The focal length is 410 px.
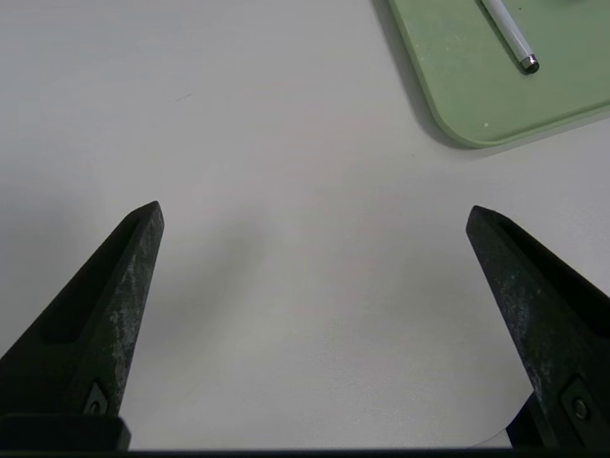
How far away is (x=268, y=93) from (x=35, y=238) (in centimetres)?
17.2

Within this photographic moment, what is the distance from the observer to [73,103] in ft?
0.838

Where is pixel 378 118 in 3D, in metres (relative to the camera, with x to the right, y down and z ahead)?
(0.047, -0.071, 0.269)

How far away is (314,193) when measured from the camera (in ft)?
0.849

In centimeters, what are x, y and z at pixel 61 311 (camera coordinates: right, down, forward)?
(-4.8, 1.6, 7.7)

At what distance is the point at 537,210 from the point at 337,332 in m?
0.150

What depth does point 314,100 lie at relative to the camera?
10.51 inches

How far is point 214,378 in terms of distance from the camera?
0.239 meters

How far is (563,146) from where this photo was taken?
27.5 centimetres

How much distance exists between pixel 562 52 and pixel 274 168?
20.9cm

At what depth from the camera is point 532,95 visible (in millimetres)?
276

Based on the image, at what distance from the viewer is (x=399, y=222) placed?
26.0 centimetres

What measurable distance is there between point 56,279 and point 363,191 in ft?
0.645

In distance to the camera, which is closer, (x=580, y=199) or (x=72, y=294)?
(x=72, y=294)

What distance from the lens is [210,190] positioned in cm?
25.4

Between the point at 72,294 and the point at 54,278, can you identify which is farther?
the point at 54,278

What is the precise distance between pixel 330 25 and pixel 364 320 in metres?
0.193

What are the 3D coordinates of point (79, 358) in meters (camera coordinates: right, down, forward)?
(-0.039, 0.022, 0.068)

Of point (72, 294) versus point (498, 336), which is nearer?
point (72, 294)

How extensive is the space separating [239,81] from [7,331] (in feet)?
0.689

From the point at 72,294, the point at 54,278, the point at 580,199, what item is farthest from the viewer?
the point at 580,199

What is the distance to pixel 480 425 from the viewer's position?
24.7 centimetres

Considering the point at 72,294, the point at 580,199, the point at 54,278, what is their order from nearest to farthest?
the point at 72,294
the point at 54,278
the point at 580,199
